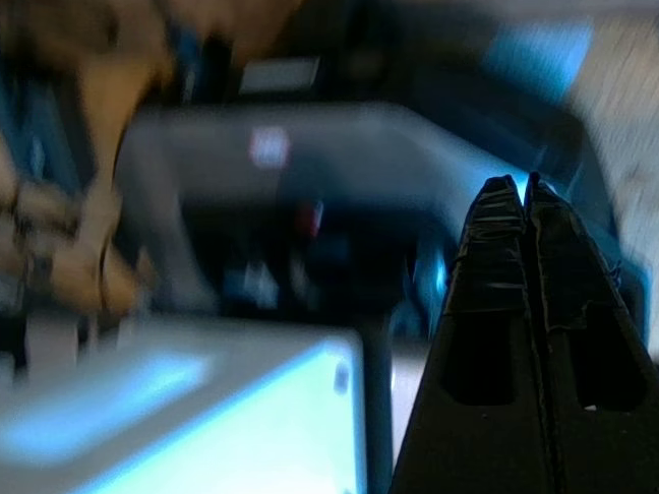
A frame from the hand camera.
Point 542,23 is how far from the camera? (Unit: meters)
Approximately 0.640 m.
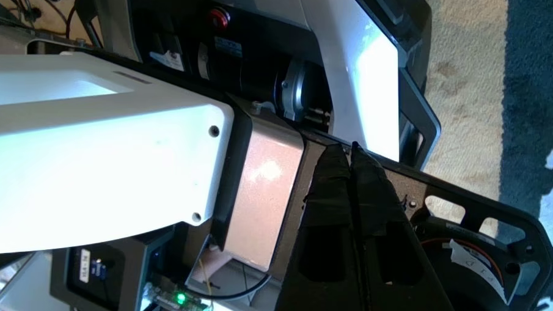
Point 192,106 is how far from the camera? (Unit: meters)
Approximately 0.352 m.
